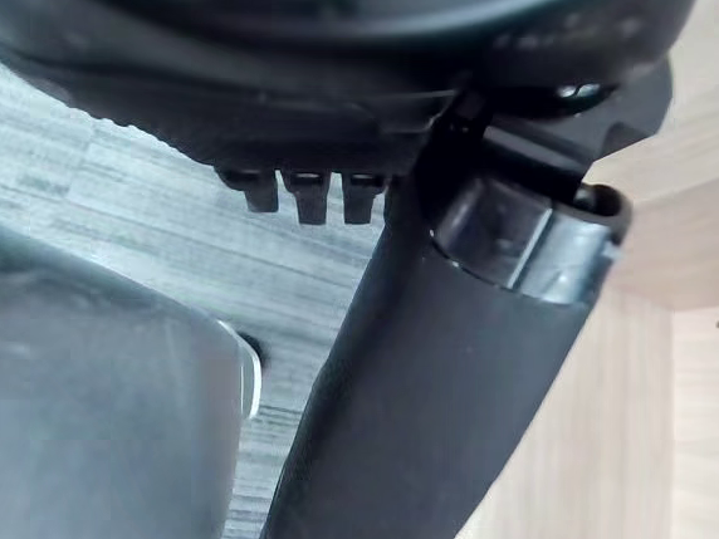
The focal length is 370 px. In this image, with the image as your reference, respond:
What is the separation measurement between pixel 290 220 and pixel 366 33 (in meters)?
0.518

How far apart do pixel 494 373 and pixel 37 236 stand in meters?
0.557

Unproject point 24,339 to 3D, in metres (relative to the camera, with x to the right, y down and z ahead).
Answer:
(-0.096, 0.020, 0.110)

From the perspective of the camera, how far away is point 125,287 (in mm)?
128

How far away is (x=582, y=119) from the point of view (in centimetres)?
5.2

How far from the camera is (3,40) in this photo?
0.041m

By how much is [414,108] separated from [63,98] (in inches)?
1.87

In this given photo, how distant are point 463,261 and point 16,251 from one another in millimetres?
142

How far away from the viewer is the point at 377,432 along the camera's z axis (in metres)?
0.050

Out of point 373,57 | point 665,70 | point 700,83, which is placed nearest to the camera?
point 373,57

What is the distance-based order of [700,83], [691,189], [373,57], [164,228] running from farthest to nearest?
[164,228] → [691,189] → [700,83] → [373,57]

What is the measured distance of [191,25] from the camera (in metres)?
0.039

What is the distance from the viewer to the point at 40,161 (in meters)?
0.458

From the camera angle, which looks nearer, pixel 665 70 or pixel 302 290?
pixel 665 70

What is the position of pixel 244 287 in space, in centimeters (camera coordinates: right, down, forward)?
(-15.4, 2.4, 50.5)

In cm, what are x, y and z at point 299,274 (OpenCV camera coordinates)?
(-8.5, 0.7, 53.3)

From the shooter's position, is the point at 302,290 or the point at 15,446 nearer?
the point at 15,446

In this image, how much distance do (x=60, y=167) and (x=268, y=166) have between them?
521 mm

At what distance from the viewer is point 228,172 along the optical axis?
0.379ft

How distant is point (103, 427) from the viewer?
12.1cm

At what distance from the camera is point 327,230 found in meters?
0.561

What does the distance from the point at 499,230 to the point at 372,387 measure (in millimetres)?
25

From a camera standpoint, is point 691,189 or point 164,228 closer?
point 691,189
